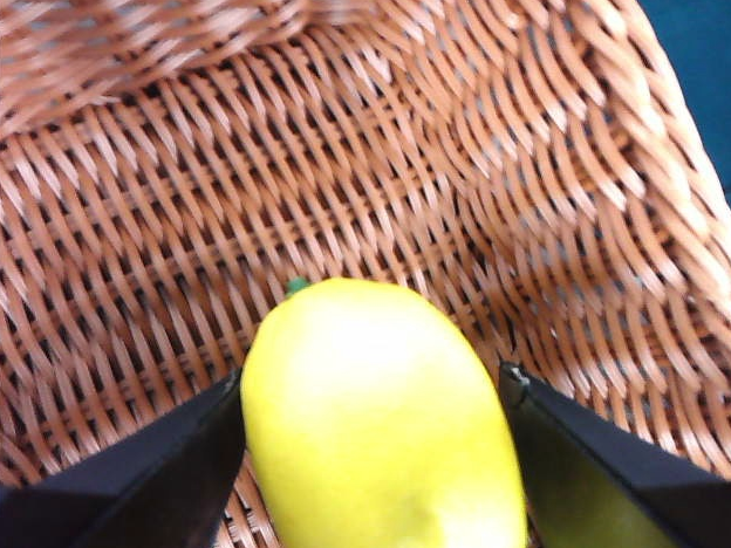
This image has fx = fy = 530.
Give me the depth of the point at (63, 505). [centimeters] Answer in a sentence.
In this image, the depth of the point at (63, 505) is roughly 6.6 centimeters.
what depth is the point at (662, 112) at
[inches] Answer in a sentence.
From the viewpoint of this photo, the point at (662, 112) is 4.5 inches away.
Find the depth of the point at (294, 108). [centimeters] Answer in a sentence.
The point at (294, 108) appears at a camera distance of 15.9 centimeters.
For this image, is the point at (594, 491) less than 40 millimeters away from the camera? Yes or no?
No.
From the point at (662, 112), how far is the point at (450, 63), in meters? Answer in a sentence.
From the point at (662, 112) to the point at (450, 63) it is 0.060 meters.
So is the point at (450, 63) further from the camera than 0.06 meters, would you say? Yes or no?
Yes.
